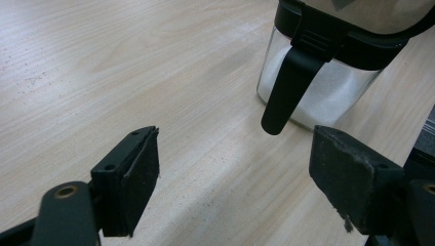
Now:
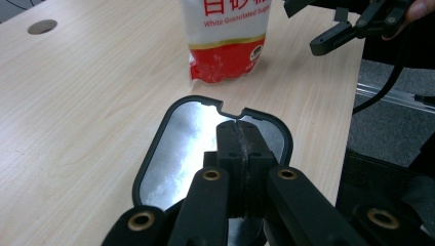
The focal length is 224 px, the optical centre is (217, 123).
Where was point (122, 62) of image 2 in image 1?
out of view
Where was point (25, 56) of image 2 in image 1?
out of view
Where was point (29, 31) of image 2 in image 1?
out of view
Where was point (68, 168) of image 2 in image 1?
[165, 35]
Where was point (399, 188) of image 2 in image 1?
out of view
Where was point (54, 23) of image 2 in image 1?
out of view
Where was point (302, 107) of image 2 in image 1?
hidden
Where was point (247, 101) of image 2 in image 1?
hidden
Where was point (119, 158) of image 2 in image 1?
[211, 40]
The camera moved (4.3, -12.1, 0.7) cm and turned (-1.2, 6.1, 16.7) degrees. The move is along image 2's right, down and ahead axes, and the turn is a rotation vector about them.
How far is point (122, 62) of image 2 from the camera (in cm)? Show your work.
In image 1: out of view, so can't triangulate
Depth by eye ≈ 31.6 cm
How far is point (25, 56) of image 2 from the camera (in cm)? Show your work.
In image 1: out of view, so can't triangulate
Depth by eye ≈ 32.5 cm
